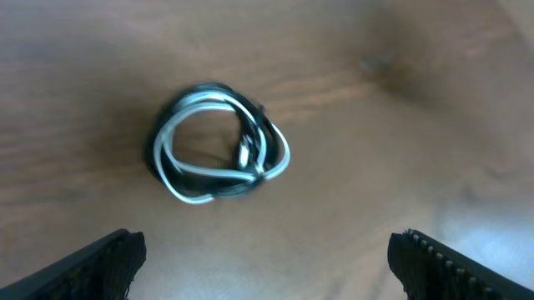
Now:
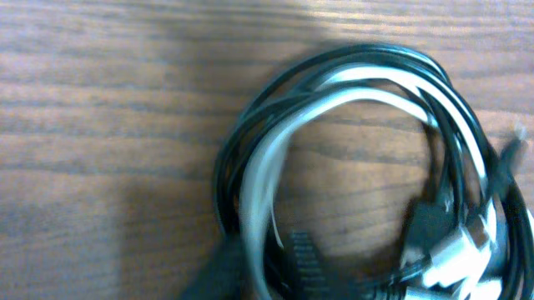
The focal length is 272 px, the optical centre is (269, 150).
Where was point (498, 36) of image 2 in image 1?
[269, 65]
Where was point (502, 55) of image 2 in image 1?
[272, 74]
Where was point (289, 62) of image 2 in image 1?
[170, 102]
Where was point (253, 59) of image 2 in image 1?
[152, 105]
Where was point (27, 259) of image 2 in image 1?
[77, 211]
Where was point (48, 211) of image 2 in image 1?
[79, 191]
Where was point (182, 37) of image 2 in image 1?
[115, 103]
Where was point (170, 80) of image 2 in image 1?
[116, 124]
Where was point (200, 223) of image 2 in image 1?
[148, 179]
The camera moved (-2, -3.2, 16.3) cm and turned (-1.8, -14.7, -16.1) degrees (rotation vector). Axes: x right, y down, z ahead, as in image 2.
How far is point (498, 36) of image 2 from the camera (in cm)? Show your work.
In image 1: (269, 65)
Lens distortion: small
Corrected for the turn = (269, 65) rotated by (1.8, 14.7, 16.1) degrees = (366, 65)
Disparity in x = 366 - 498 = -132 px
Pixels from centre = 366 - 269 = 97 px
Depth = (focal length * move right - pixels from centre * move ahead) / disparity = (272 * (-2) - 97 * 16.3) / (-132) = (-544 - 1581.1) / (-132) = -2125.1 / (-132) = 16.1 cm
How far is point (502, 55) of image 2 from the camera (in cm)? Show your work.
In image 1: (272, 74)
Lens distortion: small
Corrected for the turn = (272, 74) rotated by (1.8, 14.7, 16.1) degrees = (367, 75)
Disparity in x = 367 - 502 = -135 px
Pixels from centre = 367 - 269 = 98 px
Depth = (focal length * move right - pixels from centre * move ahead) / disparity = (272 * (-2) - 98 * 16.3) / (-135) = (-544 - 1597.4) / (-135) = -2141.4 / (-135) = 15.9 cm
